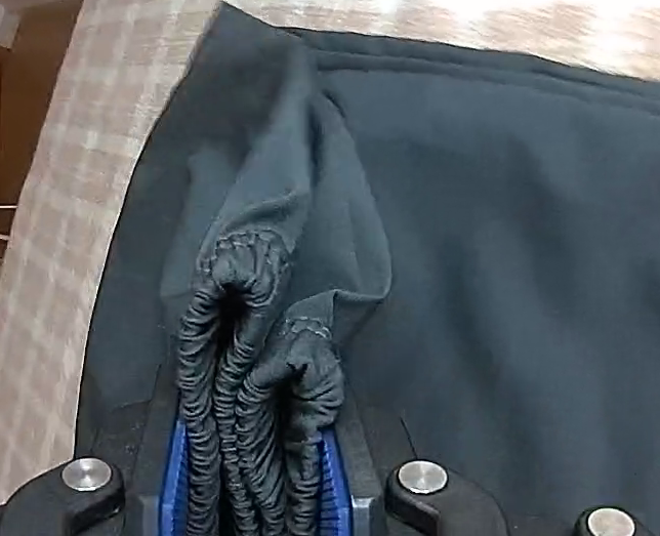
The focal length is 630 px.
The camera is separated from the spot at pixel <240, 473> by 9.6 cm.
The spot at pixel <28, 237> and the spot at pixel <267, 390> differ in depth, and the closer of them is the spot at pixel <267, 390>.
Measured from the camera, the spot at pixel <260, 483> is 9.6 cm away.
From the viewpoint of this photo, the spot at pixel <246, 492> is 9.6 cm away.
The spot at pixel <28, 237> and the spot at pixel <260, 483> are 33.2 cm apart.
In this photo, of the spot at pixel <0, 371> and the spot at pixel <65, 301>, the one closer to the camera is the spot at pixel <65, 301>.
As the crow flies, the spot at pixel <246, 492> to the spot at pixel <65, 301> is 25.8 cm.
